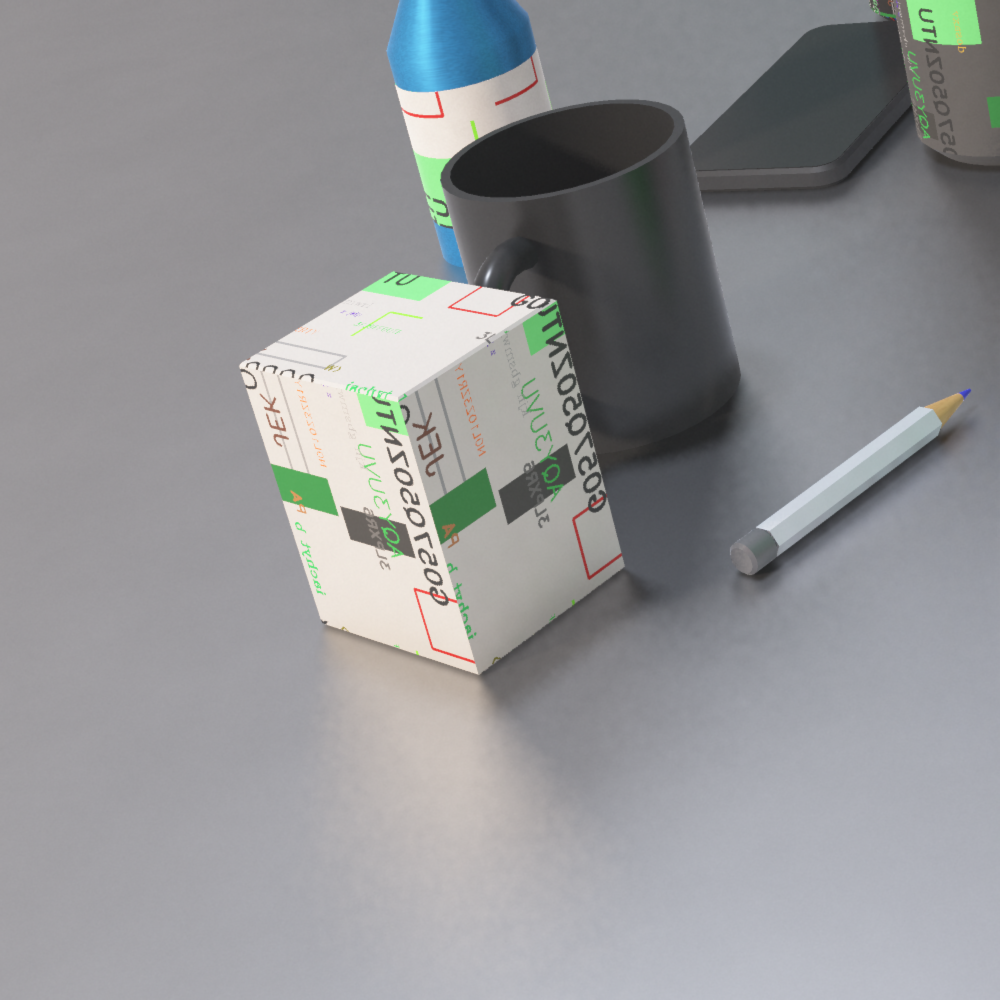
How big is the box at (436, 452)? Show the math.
Actual span ≈ 10.8 cm
Endpoints: (380, 279), (502, 657)
Span in the image = √((502 − 380)² + (657 − 279)²) = 397 px
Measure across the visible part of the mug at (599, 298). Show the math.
Actual span ≈ 10.8 cm
Endpoints: (552, 110), (636, 446)
Span in the image = √((636 − 552)² + (446 − 110)²) = 346 px
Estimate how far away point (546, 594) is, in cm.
67.4
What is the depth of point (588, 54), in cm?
108.8
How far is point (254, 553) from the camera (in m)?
0.76
